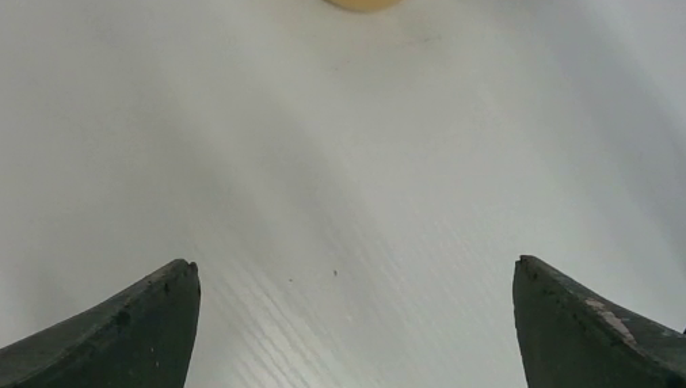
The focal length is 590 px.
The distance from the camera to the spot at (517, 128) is 0.330 m.
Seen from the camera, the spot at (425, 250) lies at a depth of 0.287 m.
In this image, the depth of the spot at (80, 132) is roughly 0.232 m.
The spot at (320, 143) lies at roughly 0.276 m from the camera.
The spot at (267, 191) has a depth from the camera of 0.259 m.
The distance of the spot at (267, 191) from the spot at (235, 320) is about 0.057 m.
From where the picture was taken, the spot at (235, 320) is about 0.241 m away.
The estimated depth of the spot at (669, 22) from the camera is 0.417 m.
